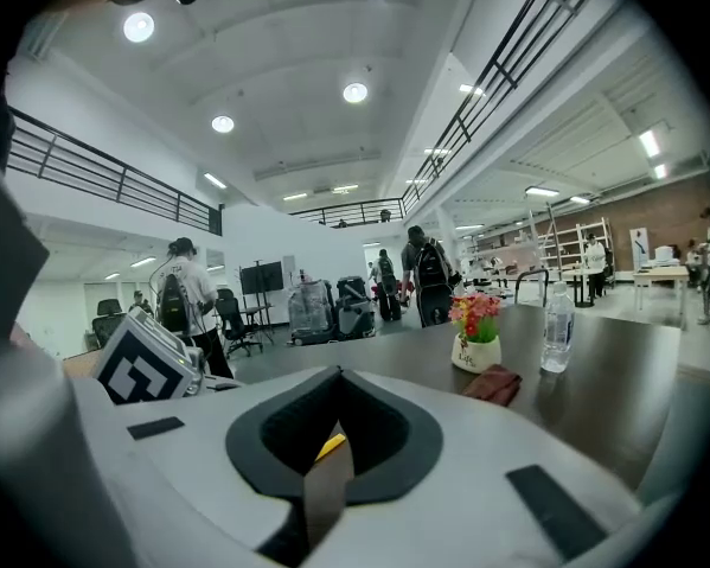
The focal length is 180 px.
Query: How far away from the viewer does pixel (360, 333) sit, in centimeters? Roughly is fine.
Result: Around 278 centimeters
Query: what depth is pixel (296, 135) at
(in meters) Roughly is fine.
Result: Around 4.35 meters
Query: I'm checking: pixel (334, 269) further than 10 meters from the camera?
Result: No
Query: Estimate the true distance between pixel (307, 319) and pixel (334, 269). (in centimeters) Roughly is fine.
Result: Around 161 centimeters
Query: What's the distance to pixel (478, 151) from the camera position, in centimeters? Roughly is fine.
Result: Around 198 centimeters
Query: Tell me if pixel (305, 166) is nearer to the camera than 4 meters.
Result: No
